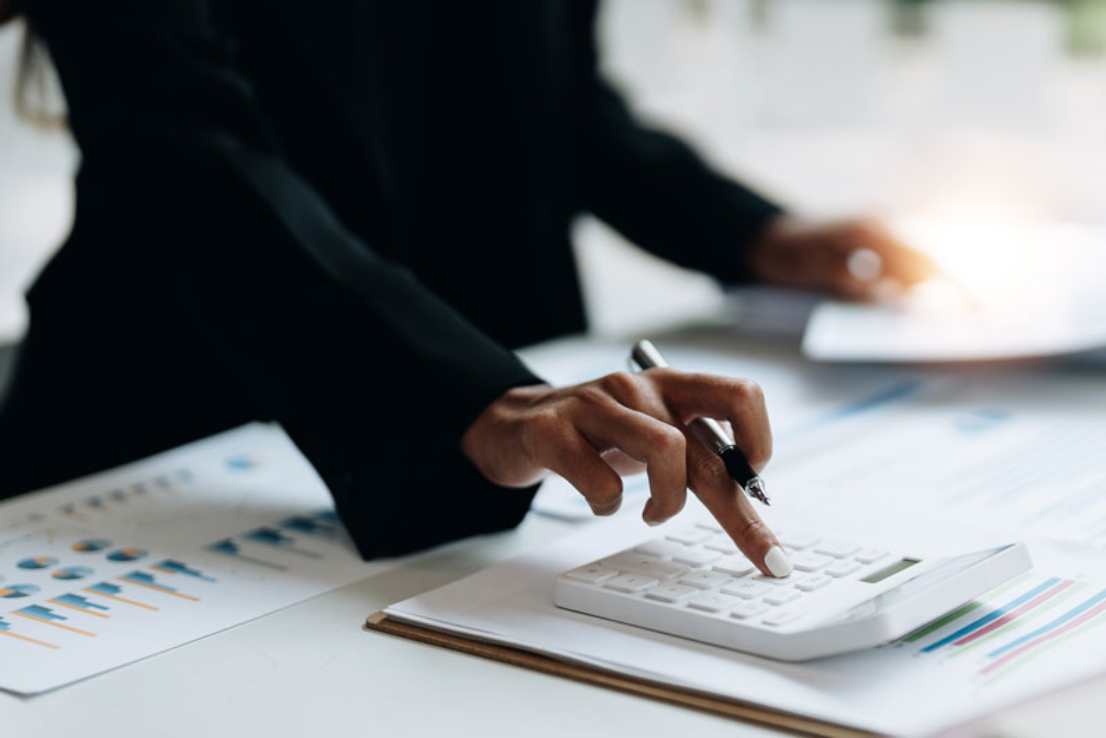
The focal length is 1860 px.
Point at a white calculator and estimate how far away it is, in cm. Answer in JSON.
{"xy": [783, 607], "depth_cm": 68.2}
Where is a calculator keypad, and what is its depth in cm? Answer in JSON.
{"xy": [727, 574], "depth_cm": 72.2}
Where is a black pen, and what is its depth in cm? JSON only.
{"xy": [709, 431], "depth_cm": 77.6}
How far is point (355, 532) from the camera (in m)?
0.80
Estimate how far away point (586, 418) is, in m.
0.76
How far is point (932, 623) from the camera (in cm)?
68.7
